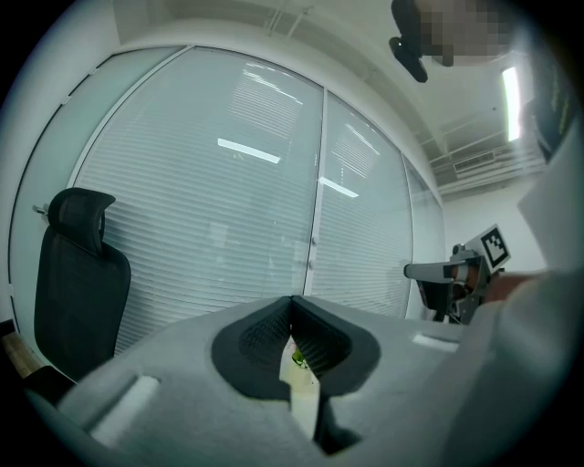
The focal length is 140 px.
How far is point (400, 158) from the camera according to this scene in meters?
1.16

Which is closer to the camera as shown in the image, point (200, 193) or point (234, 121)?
point (200, 193)

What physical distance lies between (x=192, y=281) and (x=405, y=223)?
56.70 inches

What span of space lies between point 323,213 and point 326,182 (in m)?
0.16

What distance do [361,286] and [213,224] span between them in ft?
2.49

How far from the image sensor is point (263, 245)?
1.589 ft

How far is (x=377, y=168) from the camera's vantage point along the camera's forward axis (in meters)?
0.88

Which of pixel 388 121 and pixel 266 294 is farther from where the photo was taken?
pixel 388 121

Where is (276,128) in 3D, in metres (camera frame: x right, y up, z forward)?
(-0.075, 0.486, 0.555)

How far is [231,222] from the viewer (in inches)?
17.54

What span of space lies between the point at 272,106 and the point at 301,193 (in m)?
0.50

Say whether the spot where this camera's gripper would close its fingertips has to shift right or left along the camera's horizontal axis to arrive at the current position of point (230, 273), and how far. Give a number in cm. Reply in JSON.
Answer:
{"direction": "left", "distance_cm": 21.7}

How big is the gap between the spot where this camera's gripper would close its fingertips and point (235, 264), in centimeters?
38.9

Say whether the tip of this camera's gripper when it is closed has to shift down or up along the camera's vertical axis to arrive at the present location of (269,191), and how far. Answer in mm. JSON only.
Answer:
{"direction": "up", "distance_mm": 206}

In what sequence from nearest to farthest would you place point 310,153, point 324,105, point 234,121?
point 234,121
point 310,153
point 324,105

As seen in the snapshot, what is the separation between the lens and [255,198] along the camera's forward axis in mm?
488

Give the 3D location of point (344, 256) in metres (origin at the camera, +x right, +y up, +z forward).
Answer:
(0.248, -0.122, 0.634)

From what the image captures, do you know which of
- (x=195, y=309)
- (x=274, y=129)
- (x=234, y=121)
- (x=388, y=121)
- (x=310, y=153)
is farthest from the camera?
(x=388, y=121)

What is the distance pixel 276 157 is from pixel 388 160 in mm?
1068

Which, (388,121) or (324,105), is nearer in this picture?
(324,105)

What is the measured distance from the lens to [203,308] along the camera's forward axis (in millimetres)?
375

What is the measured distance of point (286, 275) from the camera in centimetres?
50.8

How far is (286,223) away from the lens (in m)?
0.53

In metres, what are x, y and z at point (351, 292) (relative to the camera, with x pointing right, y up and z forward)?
(0.300, -0.311, 0.638)

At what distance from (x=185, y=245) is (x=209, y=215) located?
12.5cm

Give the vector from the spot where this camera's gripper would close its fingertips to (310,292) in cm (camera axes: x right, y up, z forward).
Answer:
(6.4, -19.2, 41.6)

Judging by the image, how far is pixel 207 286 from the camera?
1.281ft
